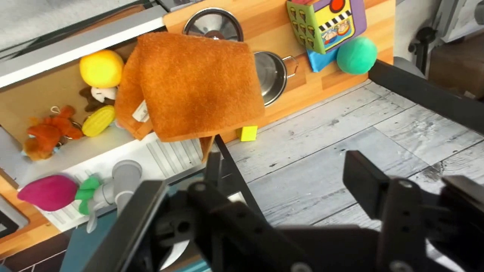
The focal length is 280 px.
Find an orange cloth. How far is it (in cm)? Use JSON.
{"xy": [200, 86], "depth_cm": 40.2}
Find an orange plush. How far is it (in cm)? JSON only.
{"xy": [51, 132], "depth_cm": 46.0}
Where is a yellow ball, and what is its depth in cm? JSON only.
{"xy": [101, 68], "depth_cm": 43.0}
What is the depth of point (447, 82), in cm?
135.7
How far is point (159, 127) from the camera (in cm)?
42.6
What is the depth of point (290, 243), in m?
0.077
